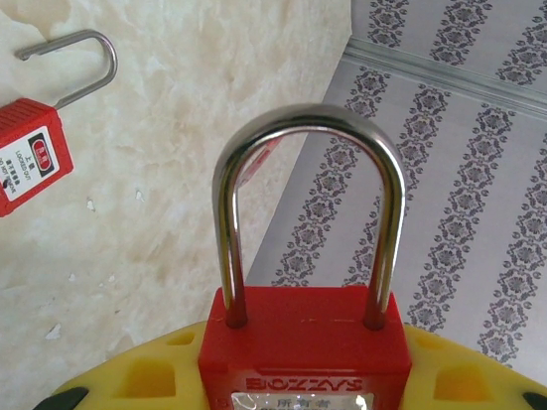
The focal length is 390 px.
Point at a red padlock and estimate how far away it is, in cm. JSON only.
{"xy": [316, 366], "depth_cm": 6.9}
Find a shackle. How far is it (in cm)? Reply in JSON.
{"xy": [300, 118], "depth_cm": 6.1}
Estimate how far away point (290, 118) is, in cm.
6.1
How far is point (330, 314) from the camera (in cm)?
8.0
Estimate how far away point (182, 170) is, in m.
0.365
